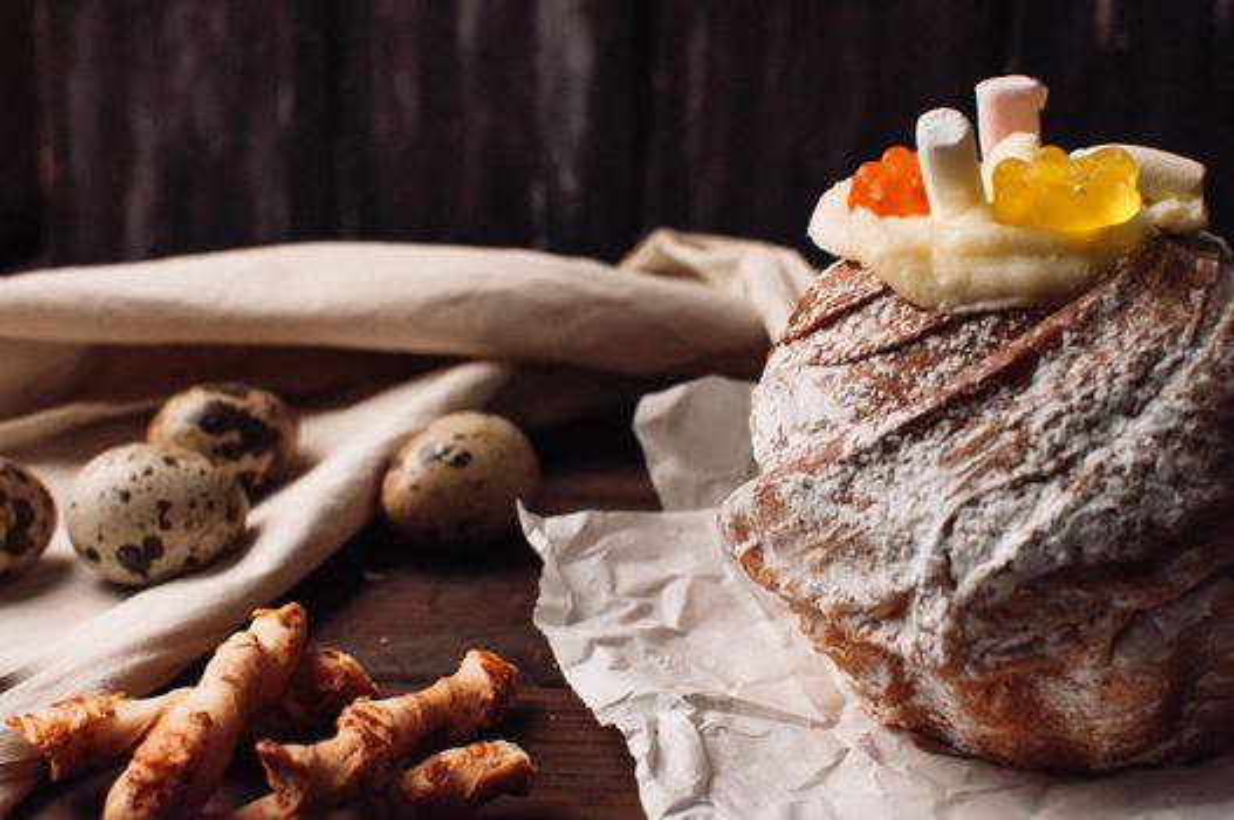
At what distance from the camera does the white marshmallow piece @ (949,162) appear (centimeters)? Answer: approx. 43.2cm
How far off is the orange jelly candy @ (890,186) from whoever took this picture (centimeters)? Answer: approx. 45.1cm
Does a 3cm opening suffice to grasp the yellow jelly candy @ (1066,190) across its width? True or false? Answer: true
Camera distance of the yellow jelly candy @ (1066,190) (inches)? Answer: approx. 16.9in
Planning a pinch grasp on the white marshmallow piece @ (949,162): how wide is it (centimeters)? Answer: approx. 0.9cm
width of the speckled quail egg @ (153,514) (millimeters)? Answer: approx. 27mm
